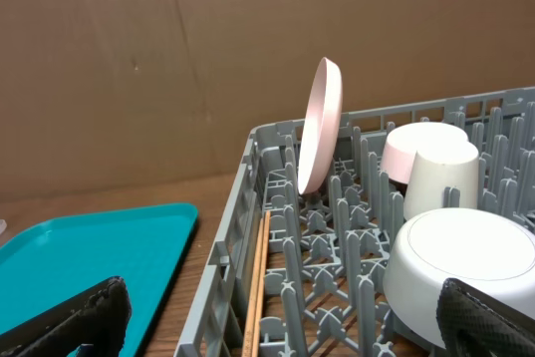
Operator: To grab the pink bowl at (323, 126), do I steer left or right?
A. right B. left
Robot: A
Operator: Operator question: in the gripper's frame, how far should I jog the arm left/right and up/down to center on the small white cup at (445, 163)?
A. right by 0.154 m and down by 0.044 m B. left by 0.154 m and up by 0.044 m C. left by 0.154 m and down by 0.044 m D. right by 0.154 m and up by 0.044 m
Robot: A
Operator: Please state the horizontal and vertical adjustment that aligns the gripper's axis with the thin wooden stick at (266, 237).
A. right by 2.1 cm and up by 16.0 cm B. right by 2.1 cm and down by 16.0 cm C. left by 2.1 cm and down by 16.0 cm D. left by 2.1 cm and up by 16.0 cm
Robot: C
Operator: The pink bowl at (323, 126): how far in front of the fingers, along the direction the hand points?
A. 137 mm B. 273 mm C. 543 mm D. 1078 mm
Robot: B
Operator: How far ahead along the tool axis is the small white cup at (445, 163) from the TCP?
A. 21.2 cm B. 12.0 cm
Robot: A
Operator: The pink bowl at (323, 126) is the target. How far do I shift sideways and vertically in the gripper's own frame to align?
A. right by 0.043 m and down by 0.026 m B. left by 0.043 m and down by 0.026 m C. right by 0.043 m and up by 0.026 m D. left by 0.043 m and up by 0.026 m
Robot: A
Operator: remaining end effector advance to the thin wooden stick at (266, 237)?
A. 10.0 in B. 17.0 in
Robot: A
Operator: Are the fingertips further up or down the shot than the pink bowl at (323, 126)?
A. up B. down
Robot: B
